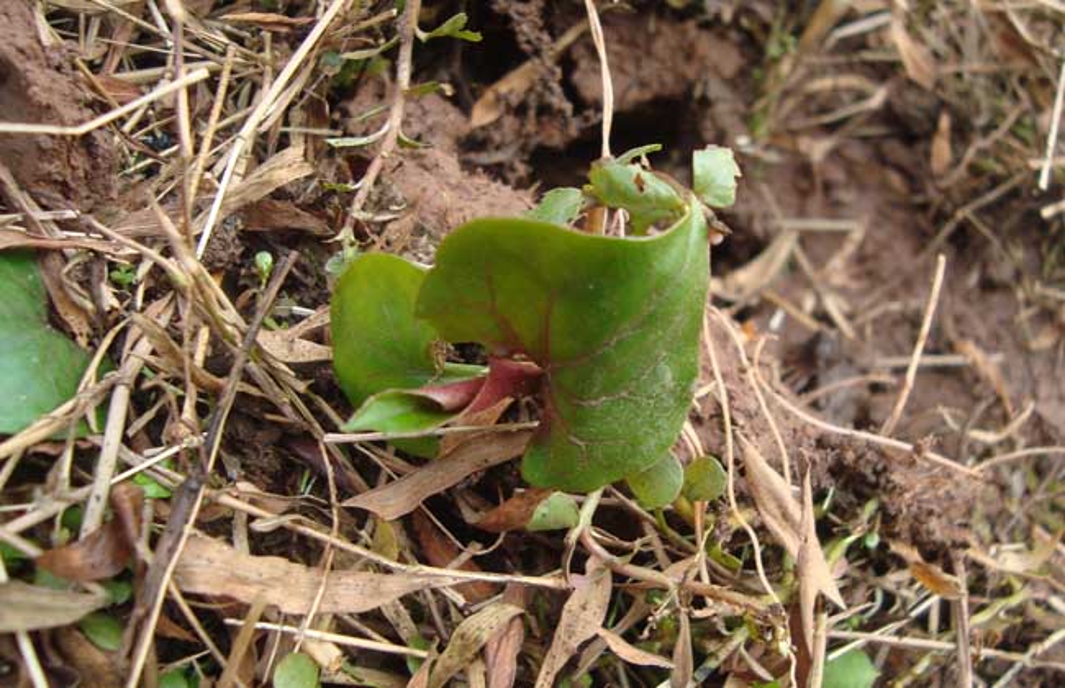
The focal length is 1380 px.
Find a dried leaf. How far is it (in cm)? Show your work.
Position in the image: (289, 582)
Edge pixels: (177, 569), (456, 582)
Apparent size = sqrt((456 - 177)^2 + (582 - 569)^2) = 279 px
Actual size: about 4.3 cm
Distance from the camera = focal length * actual size / apparent size = 1380 * 4.3 / 279 = 21.3 cm
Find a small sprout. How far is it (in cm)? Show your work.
Position in the image: (451, 30)
Edge pixels: (416, 31), (477, 31)
Apparent size = 477 - 416 = 61 px
Actual size: about 1.1 cm
Distance from the camera = focal length * actual size / apparent size = 1380 * 1.1 / 61 = 24.9 cm
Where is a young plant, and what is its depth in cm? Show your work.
Position in the image: (549, 326)
Edge pixels: (339, 379), (706, 284)
Apparent size = sqrt((706 - 339)^2 + (379 - 284)^2) = 379 px
Actual size: about 5.8 cm
Distance from the camera = focal length * actual size / apparent size = 1380 * 5.8 / 379 = 21.1 cm
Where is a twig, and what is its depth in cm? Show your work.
Position in the image: (733, 459)
Edge pixels: (703, 318), (779, 603)
Apparent size = sqrt((779 - 703)^2 + (603 - 318)^2) = 295 px
Actual size: about 5.3 cm
Distance from the camera = focal length * actual size / apparent size = 1380 * 5.3 / 295 = 24.8 cm
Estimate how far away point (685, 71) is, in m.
0.319
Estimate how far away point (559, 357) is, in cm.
21.3
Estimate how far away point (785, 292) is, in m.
0.337
